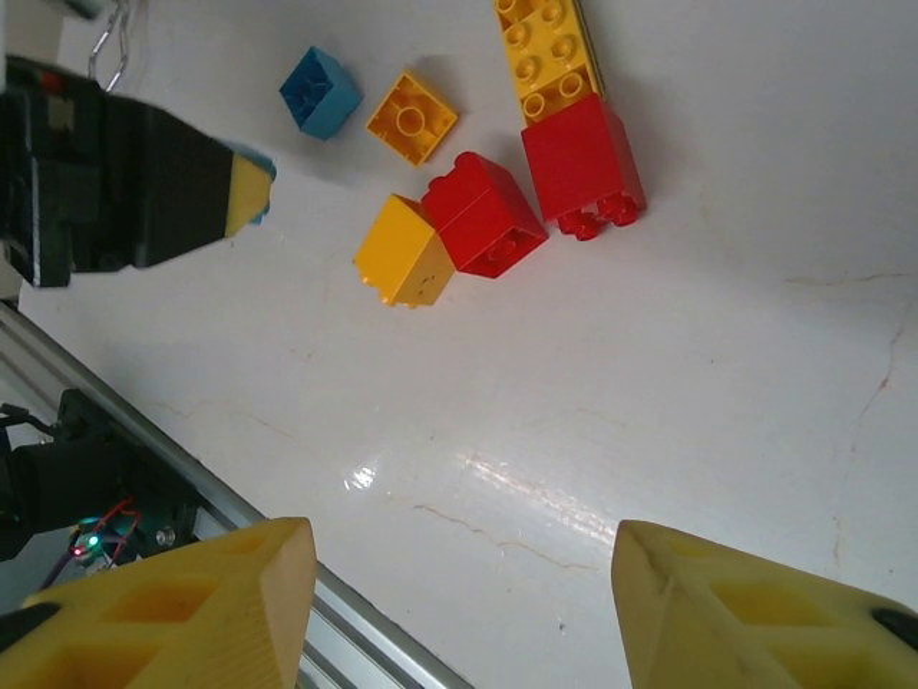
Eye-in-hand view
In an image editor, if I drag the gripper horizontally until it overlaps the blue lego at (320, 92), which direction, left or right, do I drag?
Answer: left
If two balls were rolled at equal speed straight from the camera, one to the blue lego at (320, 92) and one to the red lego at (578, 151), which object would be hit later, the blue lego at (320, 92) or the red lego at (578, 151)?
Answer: the blue lego
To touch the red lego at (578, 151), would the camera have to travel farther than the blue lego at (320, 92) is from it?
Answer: no
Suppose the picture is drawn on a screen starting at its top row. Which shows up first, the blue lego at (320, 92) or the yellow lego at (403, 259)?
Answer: the blue lego
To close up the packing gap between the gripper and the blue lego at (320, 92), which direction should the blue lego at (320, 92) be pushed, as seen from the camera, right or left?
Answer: right
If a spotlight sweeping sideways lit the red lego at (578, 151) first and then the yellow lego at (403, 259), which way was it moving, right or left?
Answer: left
